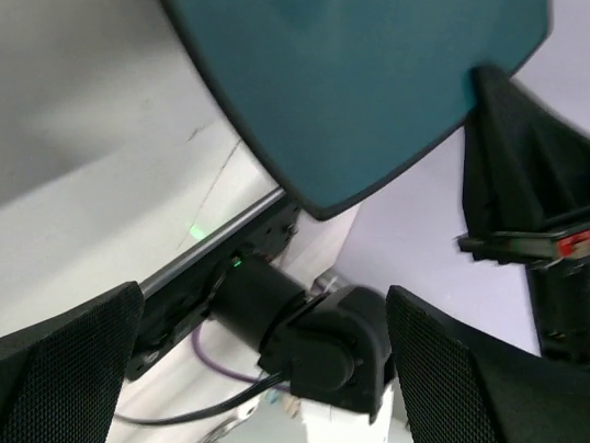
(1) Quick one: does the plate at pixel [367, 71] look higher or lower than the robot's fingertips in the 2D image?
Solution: In the 2D image, the plate at pixel [367, 71] appears higher than the robot's fingertips.
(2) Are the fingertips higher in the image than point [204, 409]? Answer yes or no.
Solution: Yes.
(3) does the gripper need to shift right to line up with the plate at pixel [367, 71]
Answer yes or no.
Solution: yes
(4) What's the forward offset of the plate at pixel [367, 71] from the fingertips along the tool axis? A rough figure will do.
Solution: The plate at pixel [367, 71]: 7 centimeters.
